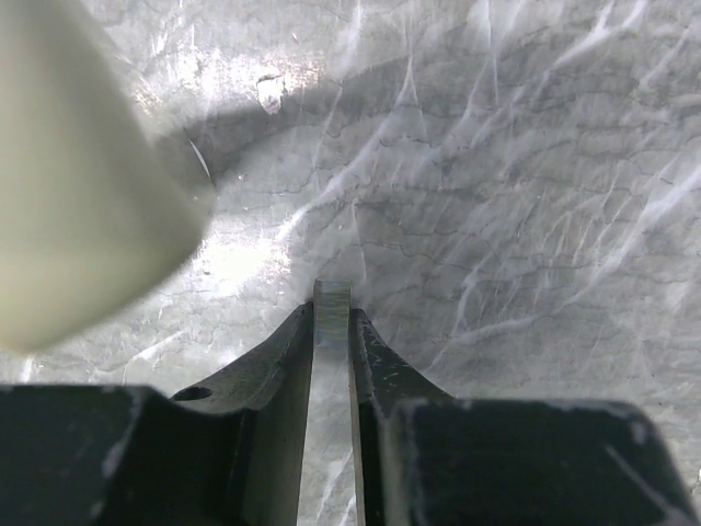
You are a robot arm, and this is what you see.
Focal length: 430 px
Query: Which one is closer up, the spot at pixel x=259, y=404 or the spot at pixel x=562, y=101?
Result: spot at pixel x=259, y=404
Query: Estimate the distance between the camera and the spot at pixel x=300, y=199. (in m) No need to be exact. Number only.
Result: 0.14
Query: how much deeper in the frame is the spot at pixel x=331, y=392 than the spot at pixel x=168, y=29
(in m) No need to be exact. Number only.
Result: 0.04
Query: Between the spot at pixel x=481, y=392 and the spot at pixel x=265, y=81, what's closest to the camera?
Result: spot at pixel x=265, y=81
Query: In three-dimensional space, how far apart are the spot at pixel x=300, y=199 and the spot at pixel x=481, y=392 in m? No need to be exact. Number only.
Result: 0.10
